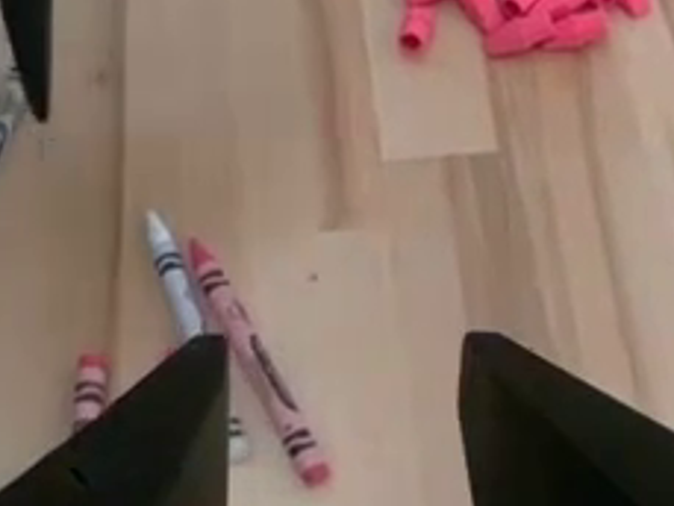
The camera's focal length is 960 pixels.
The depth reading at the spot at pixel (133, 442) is eight centimetres.
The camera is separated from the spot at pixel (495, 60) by thirty-six centimetres.
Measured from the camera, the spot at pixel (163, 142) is thirty-five centimetres away.
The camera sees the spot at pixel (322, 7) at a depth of thirty-seven centimetres.
